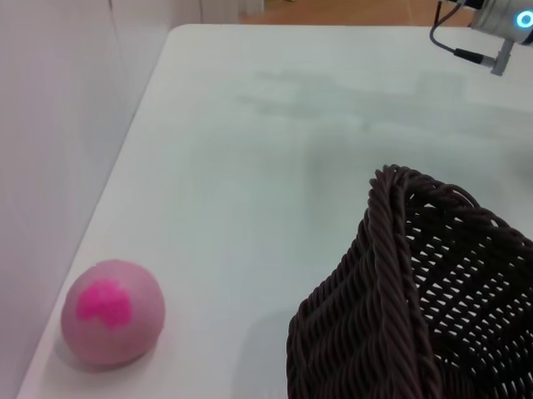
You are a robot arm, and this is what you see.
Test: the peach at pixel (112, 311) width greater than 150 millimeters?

No

